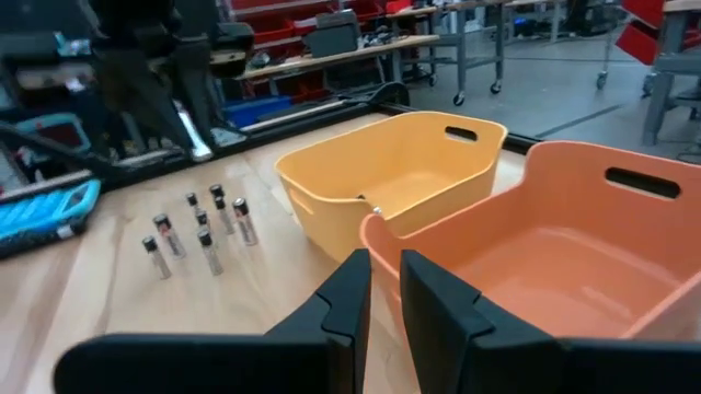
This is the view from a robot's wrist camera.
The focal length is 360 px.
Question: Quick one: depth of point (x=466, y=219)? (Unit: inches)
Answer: That's 10.7 inches.

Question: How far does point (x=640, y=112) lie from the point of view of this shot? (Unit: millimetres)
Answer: 2716 millimetres from the camera.

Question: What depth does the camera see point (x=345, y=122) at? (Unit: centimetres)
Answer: Approximately 72.2 centimetres.

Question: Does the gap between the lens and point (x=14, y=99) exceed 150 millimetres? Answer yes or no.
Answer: yes

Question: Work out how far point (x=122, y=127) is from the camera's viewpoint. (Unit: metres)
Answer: Approximately 2.428 metres.

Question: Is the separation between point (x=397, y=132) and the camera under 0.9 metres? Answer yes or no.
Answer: yes

